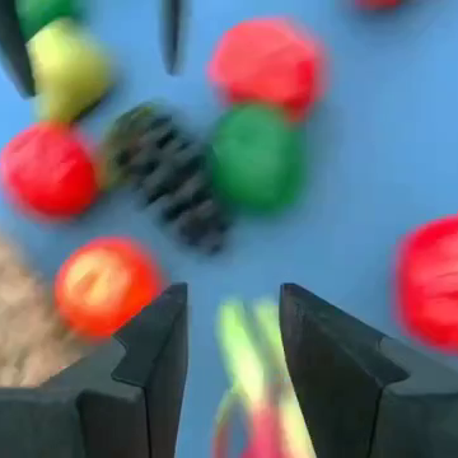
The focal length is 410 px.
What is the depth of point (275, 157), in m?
0.278
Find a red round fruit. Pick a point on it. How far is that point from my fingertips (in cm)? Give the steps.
Where the fingertips would meet: at (233, 304), depth: about 11.0 cm
Red round fruit: at (266, 62), depth: about 30.6 cm
Forward = object depth - fingertip depth = 30.6 - 11.0 = 19.6 cm
Right of the fingertips: about 4.3 cm
Down from the fingertips: about -14.6 cm
Total distance = sqrt(forward^2 + right^2 + down^2) = sqrt(19.6^2 + 4.3^2 + (-14.6)^2) = 24.8 cm
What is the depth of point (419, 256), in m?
0.220
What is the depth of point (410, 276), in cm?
22.0
